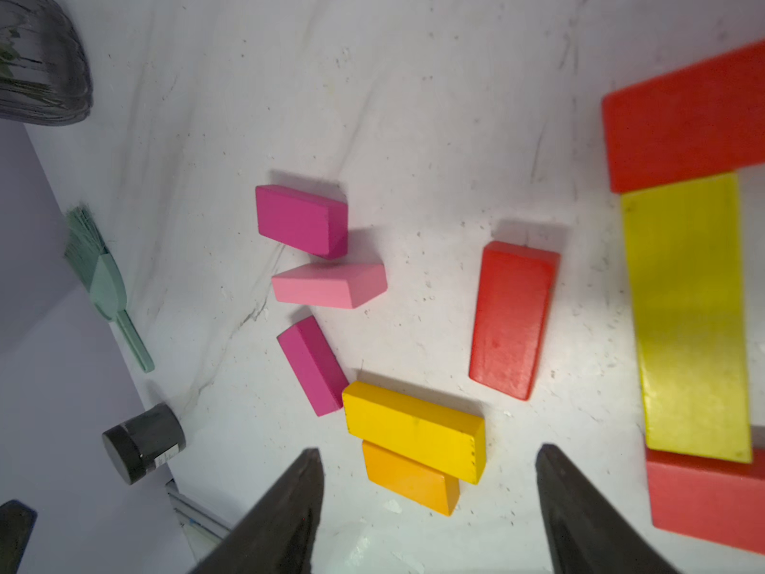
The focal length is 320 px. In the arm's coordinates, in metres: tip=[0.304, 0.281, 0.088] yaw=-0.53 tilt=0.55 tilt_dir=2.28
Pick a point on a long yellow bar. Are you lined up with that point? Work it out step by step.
Long yellow bar: at (688, 317)
Going straight down, the gripper lands at: (495, 367)
Error right in the picture ≈ 0.063 m
Error up in the picture ≈ 0.036 m
Picture right, in the arm's axes = (cos(yaw), sin(yaw)) = (cos(-0.53), sin(-0.53)) = (0.863, -0.506)
Picture up, in the arm's axes = (-sin(yaw), cos(yaw)) = (0.506, 0.863)
Move = error right × picture right + error up × picture up = 0.063 × (0.863, -0.506) + 0.036 × (0.506, 0.863) = (0.073, -0.001) m
New position = tip + move = (0.304, 0.281) + (0.073, -0.001) = (0.377, 0.280) m
Length of the move = √(0.073² + (-0.001)²) = 0.073 m
Lined up (within 0.02 m)? 0.073 ≥ 0.02, so no
